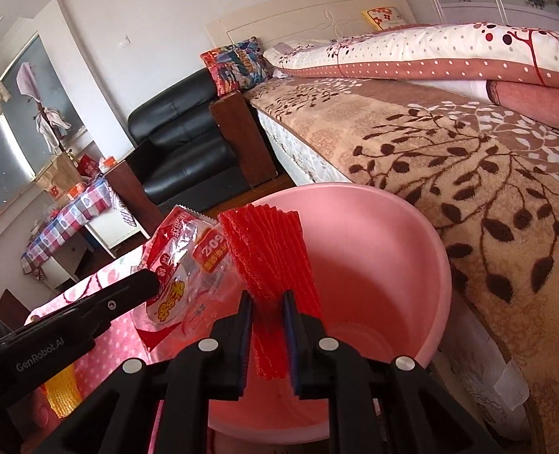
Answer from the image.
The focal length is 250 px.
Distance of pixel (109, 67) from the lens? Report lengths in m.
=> roughly 1.31 m
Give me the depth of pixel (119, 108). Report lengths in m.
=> roughly 1.53 m
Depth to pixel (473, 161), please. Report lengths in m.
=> roughly 0.19 m
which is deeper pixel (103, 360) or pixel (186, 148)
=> pixel (186, 148)
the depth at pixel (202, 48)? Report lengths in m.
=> roughly 1.43 m
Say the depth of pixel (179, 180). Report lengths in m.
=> roughly 1.26 m
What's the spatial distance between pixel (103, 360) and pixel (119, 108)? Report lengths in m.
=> roughly 2.03 m
